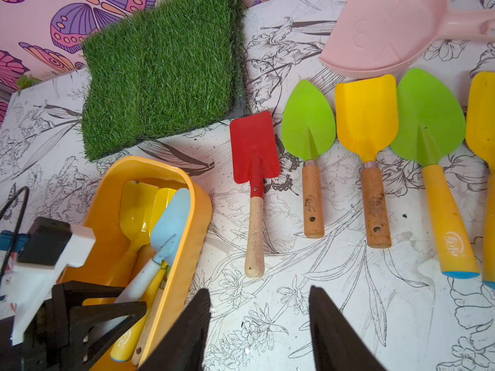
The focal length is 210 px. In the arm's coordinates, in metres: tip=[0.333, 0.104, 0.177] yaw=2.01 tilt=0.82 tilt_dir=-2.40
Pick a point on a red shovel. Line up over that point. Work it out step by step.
Red shovel: pixel (254, 147)
Spot straight below the gripper: (304, 272)
Offset right in the image ≈ -0.059 m
Offset up in the image ≈ 0.152 m
Image right, in the arm's axes = (cos(yaw), sin(yaw)) = (cos(2.01), sin(2.01)) = (-0.425, 0.905)
Image up, in the arm's axes = (-sin(yaw), cos(yaw)) = (-0.905, -0.425)
Move = offset right × image right + offset up × image up = -0.059 × (-0.425, 0.905) + 0.152 × (-0.905, -0.425) = (-0.112, -0.118) m
Target = tip + move = (0.333, 0.104) + (-0.112, -0.118) = (0.221, -0.014) m
Distance to move = √((-0.112)² + (-0.118)²) = 0.163 m
Lined up before moving (within 0.02 m)? 0.163 ≥ 0.02, so no
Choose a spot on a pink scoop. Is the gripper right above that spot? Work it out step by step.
Pink scoop: pixel (386, 38)
Spot straight below the gripper: (304, 272)
Offset right in the image ≈ 0.127 m
Offset up in the image ≈ 0.278 m
Image right, in the arm's axes = (cos(yaw), sin(yaw)) = (cos(2.01), sin(2.01)) = (-0.425, 0.905)
Image up, in the arm's axes = (-sin(yaw), cos(yaw)) = (-0.905, -0.425)
Move = offset right × image right + offset up × image up = 0.127 × (-0.425, 0.905) + 0.278 × (-0.905, -0.425) = (-0.306, -0.003) m
Target = tip + move = (0.333, 0.104) + (-0.306, -0.003) = (0.027, 0.101) m
Distance to move = √((-0.306)² + (-0.003)²) = 0.306 m
Lined up (within 0.02 m)? 0.306 ≥ 0.02, so no
